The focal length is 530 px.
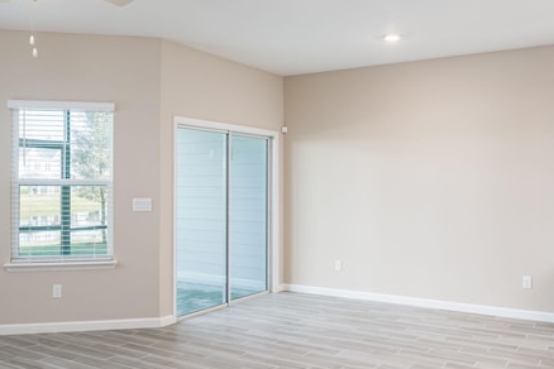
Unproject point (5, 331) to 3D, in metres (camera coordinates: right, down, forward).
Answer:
(-2.45, 1.33, 4.80)

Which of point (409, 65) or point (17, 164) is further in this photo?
point (409, 65)

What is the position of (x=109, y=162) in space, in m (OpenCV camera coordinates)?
(-1.58, -0.21, 5.02)

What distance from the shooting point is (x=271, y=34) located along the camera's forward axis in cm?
491

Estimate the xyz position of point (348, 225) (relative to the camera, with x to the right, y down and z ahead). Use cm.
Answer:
(86, 49, 629)

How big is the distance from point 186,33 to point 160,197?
1563 mm

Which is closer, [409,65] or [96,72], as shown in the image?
[96,72]

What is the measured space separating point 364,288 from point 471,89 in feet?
8.29

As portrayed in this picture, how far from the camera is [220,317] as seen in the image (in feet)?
17.6

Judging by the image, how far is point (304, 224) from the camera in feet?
21.8

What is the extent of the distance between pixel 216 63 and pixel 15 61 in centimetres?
195

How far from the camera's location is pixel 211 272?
19.0 feet

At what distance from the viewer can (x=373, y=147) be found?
6126 mm

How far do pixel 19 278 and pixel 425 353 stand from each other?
3.62m

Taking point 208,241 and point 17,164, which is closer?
point 17,164

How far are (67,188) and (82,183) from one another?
146mm

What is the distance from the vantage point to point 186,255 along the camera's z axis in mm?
5494

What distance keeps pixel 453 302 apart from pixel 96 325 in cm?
363

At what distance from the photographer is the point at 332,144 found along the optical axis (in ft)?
21.1

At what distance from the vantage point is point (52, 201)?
16.1ft

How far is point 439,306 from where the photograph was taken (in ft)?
18.6
